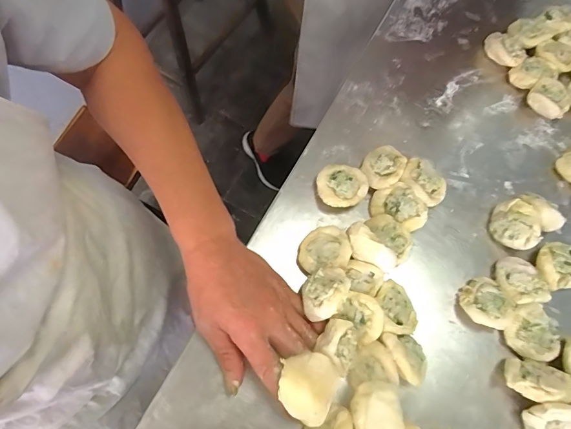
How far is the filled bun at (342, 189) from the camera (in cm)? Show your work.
Edges: (316, 186), (368, 186)
True span ≈ 6.1 cm
Apparent span = 368 - 316 = 52 px
Focal length ≈ 370 px
Distance = focal length * true span / apparent span = 370 * 6.1 / 52 = 43.4 cm
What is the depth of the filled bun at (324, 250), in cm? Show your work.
Edges: (297, 250), (351, 250)
True span ≈ 5.7 cm
Apparent span = 351 - 297 = 54 px
Distance = focal length * true span / apparent span = 370 * 5.7 / 54 = 39.1 cm
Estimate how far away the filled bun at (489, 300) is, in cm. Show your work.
Edges: (466, 282), (506, 327)
True span ≈ 6.3 cm
Apparent span = sqrt((506 - 466)^2 + (327 - 282)^2) = 60 px
Distance = focal length * true span / apparent span = 370 * 6.3 / 60 = 38.9 cm
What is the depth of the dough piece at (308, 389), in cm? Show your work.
Edges: (308, 352), (308, 426)
True span ≈ 6.3 cm
Apparent span = 426 - 352 = 74 px
Distance = focal length * true span / apparent span = 370 * 6.3 / 74 = 31.5 cm
